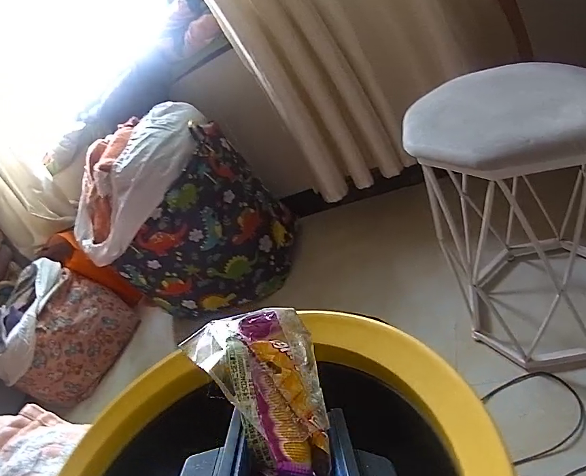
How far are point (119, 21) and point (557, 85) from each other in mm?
1477

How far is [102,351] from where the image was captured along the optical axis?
1320 mm

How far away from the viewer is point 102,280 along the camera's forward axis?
1.473m

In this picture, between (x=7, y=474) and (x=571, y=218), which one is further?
(x=571, y=218)

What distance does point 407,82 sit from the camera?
1004 millimetres

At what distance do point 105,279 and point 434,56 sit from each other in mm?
1345

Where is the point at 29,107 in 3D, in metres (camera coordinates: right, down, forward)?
(-1.145, -0.643, 1.524)

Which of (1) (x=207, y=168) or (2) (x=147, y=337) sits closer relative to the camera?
(1) (x=207, y=168)

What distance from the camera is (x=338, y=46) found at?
965mm

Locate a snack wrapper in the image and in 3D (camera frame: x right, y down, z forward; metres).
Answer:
[281,409], at (-0.003, 0.046, 0.105)

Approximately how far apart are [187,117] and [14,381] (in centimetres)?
103.1

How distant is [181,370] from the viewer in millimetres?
237

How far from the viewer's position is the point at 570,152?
381 mm

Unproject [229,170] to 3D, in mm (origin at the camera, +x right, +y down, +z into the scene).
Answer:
(-172, -189, 1131)

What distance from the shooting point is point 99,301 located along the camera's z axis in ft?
4.551

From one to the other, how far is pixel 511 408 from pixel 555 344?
152 millimetres

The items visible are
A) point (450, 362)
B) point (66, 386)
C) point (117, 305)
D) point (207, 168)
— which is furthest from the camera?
point (117, 305)

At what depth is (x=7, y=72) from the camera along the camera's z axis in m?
1.439
